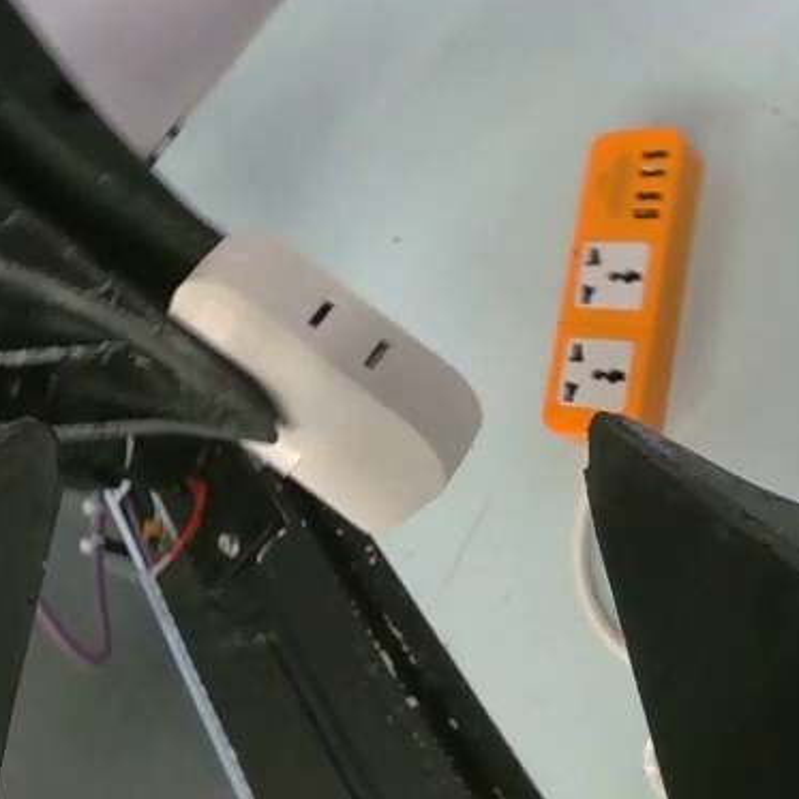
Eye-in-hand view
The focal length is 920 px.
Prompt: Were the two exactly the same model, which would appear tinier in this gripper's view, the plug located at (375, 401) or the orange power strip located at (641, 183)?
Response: The orange power strip.

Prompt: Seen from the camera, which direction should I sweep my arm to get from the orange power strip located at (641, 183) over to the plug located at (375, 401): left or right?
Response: Left.

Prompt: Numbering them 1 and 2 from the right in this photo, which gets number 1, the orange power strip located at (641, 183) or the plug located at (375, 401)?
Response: The orange power strip.

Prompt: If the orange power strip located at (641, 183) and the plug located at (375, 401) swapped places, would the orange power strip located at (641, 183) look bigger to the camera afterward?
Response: Yes.

